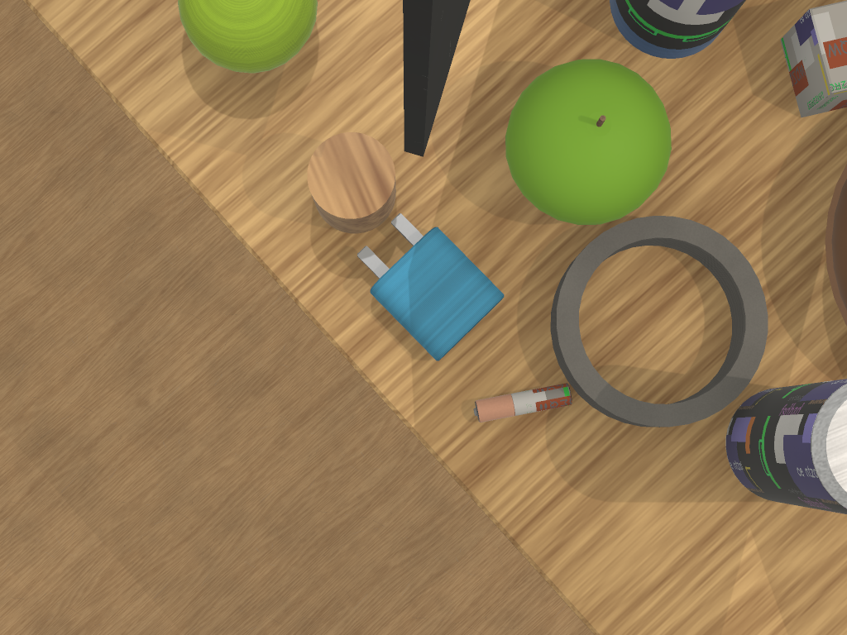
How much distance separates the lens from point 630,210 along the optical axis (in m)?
0.56

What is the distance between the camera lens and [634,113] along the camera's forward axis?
54.2cm

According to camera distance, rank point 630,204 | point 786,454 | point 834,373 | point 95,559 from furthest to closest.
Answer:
point 95,559 → point 834,373 → point 630,204 → point 786,454

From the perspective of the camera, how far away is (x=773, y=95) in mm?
611

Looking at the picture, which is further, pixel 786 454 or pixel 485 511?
pixel 485 511

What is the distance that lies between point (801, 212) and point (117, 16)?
0.34 meters

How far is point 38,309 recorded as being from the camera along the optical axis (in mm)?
1448

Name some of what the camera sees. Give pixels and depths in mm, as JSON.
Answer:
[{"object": "plug", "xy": [432, 288], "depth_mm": 577}, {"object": "cylinder", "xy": [352, 182], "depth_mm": 563}]

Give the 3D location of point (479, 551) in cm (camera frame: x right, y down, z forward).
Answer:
(6.3, 26.4, 142.9)

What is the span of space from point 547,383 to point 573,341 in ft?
0.10

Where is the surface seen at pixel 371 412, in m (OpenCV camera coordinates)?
(-0.059, 0.109, 1.442)

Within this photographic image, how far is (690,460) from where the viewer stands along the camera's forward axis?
0.59 metres

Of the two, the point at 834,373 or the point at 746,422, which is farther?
the point at 834,373

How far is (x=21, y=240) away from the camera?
1455mm

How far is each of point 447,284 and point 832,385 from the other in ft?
0.58

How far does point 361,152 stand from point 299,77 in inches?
2.72

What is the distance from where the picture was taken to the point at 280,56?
574 millimetres

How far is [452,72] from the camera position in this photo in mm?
610
